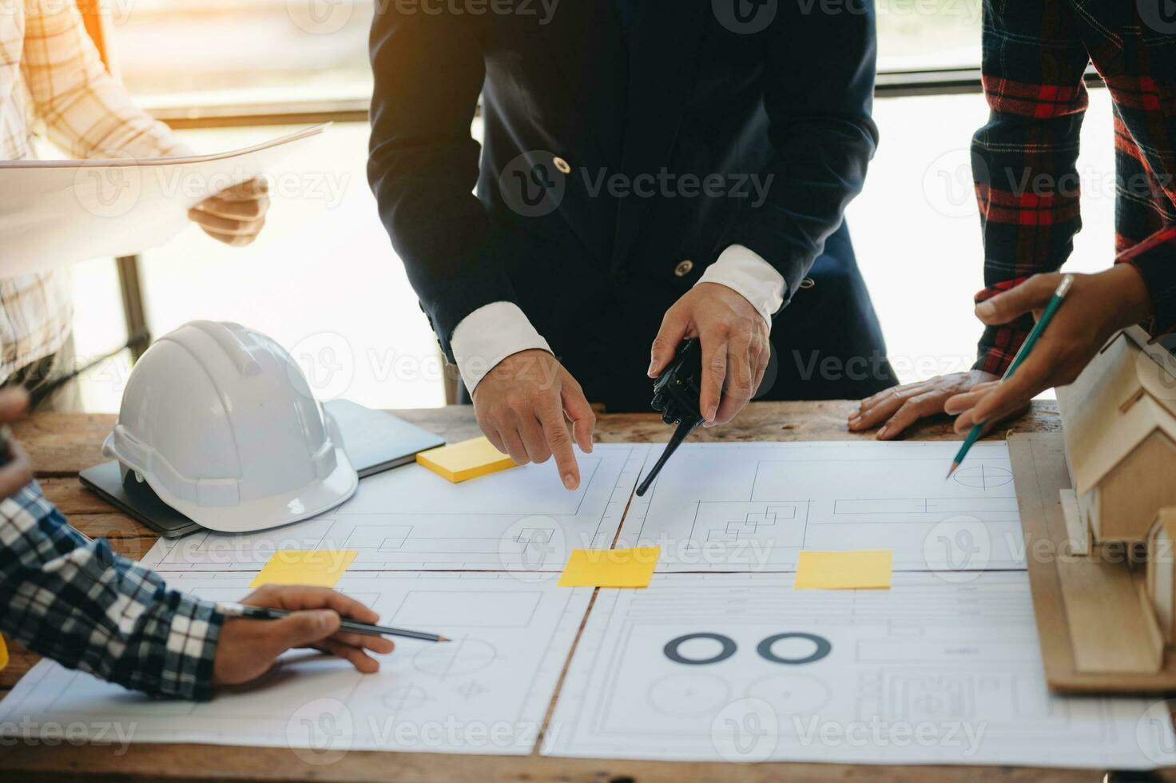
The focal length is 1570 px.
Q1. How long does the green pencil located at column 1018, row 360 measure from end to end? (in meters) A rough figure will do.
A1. 0.18 metres

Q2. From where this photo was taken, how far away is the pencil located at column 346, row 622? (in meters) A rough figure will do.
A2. 1.12 metres

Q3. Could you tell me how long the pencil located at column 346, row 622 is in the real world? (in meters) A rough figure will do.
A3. 0.16 metres

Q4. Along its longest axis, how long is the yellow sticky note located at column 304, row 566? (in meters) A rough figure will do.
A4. 0.09 metres

